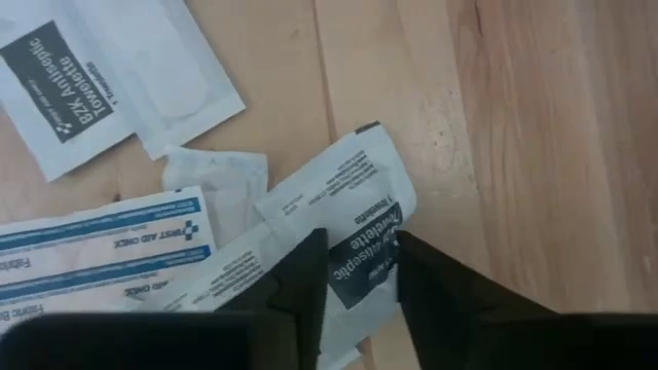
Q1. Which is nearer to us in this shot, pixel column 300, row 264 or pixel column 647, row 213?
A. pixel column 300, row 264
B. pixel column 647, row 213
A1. A.

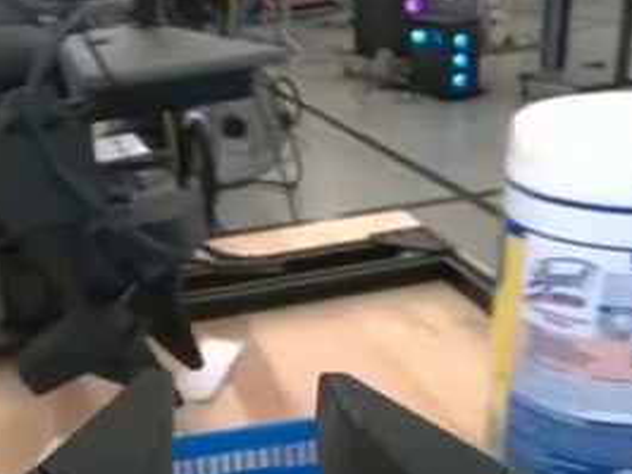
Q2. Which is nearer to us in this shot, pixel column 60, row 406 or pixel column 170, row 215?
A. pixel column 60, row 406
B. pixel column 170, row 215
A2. B.

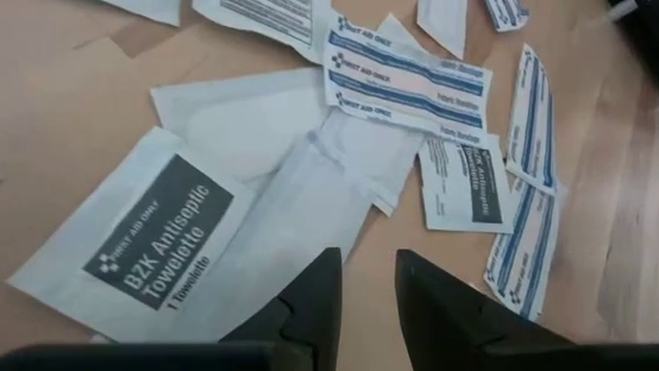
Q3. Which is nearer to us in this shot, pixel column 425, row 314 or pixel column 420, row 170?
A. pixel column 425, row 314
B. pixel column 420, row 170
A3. A.

